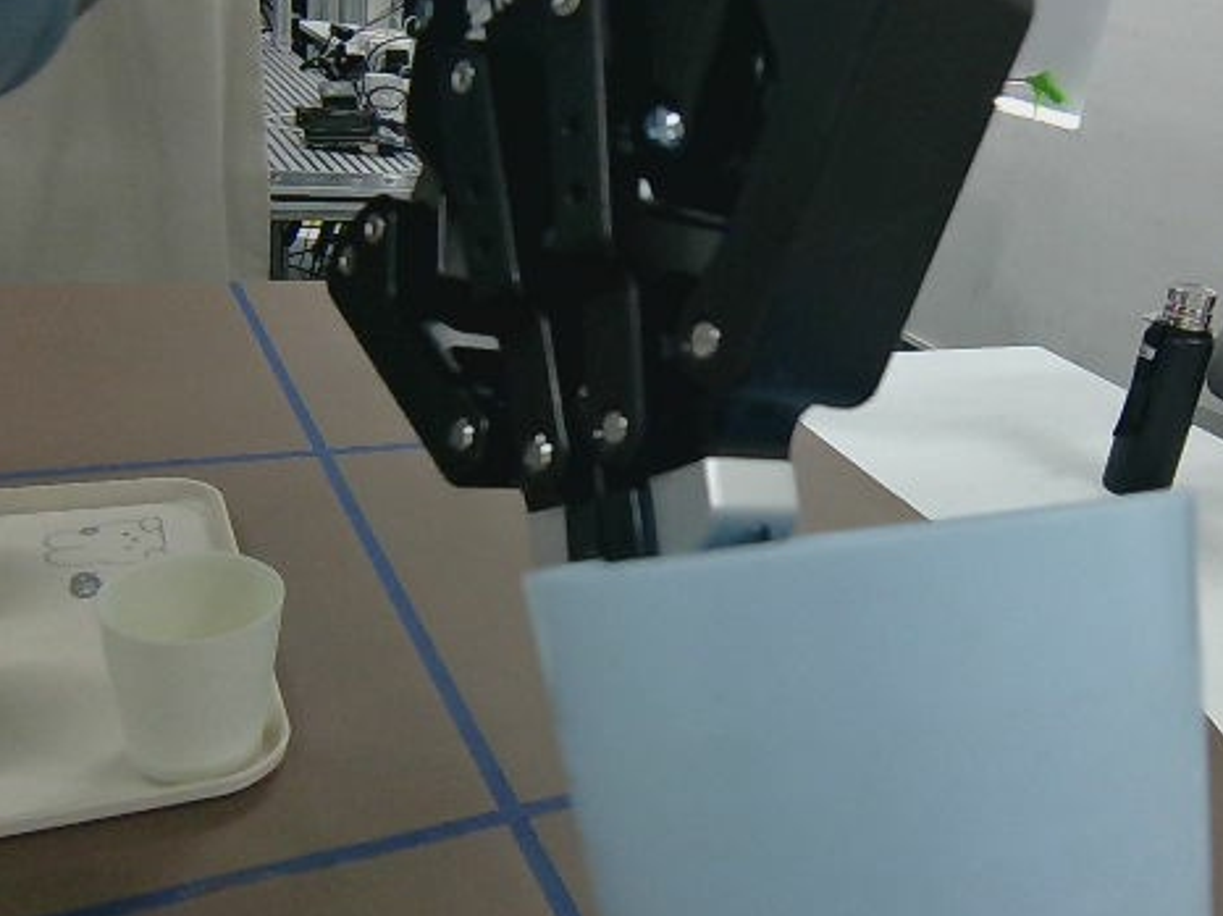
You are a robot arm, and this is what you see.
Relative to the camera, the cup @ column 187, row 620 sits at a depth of 56.0 centimetres.
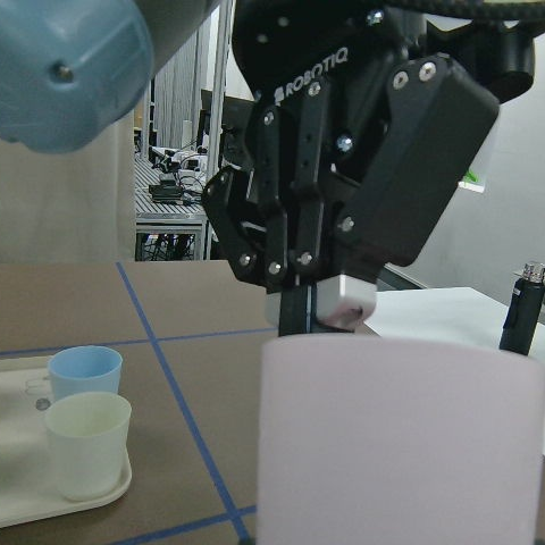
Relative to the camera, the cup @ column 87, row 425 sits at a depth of 53.2 centimetres.
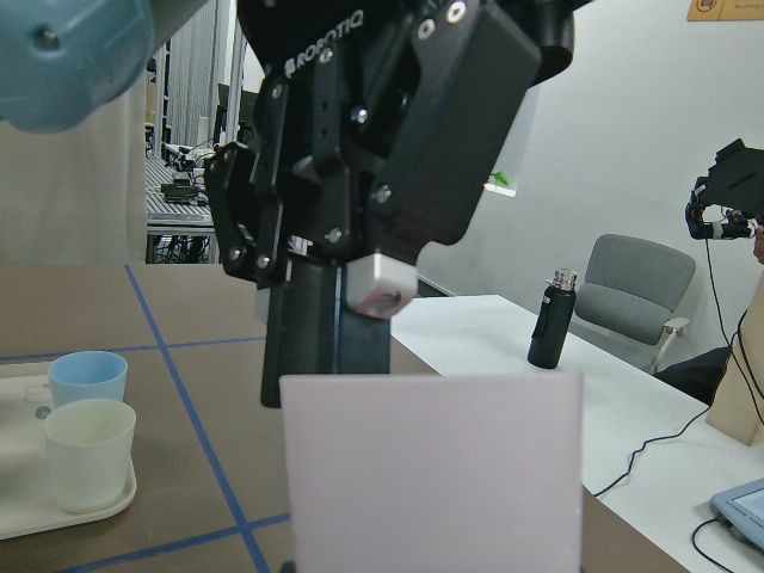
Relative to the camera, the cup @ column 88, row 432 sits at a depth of 53.1 centimetres.
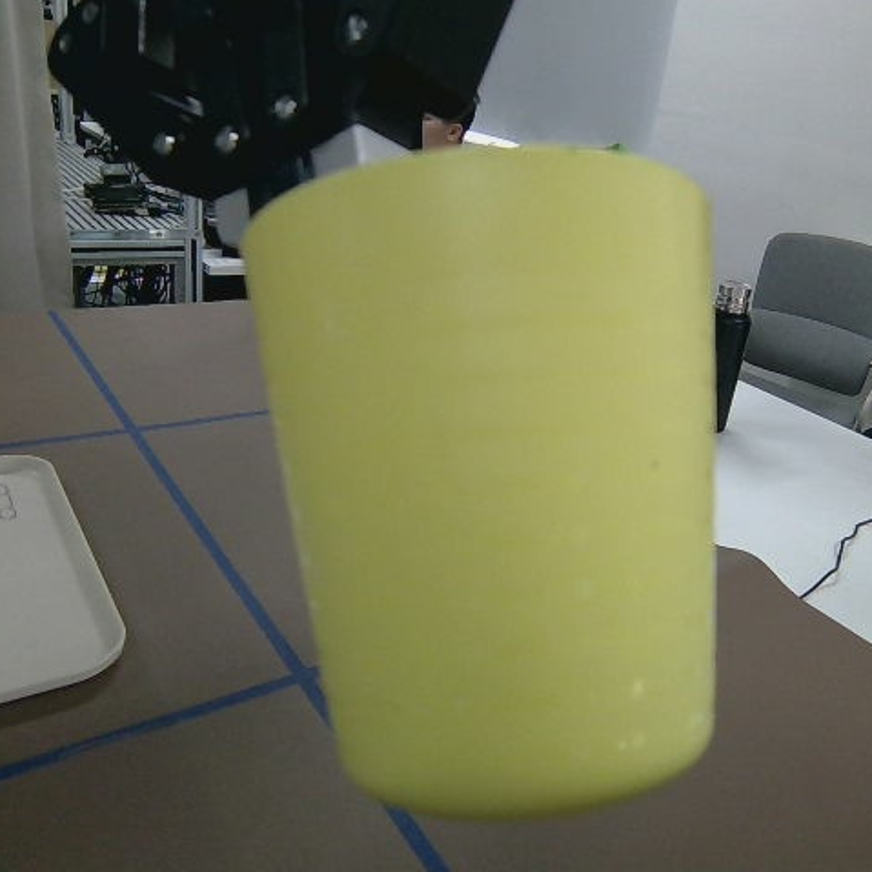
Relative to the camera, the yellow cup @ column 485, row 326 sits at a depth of 11.9 centimetres.
